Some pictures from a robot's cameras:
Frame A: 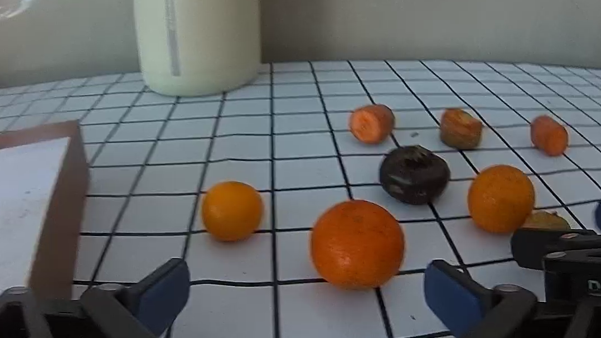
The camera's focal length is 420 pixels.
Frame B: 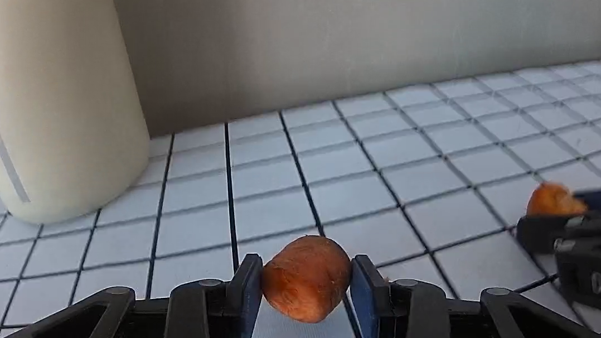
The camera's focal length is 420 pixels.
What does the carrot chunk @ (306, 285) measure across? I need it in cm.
3.2
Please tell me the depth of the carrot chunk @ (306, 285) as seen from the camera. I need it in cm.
13.1
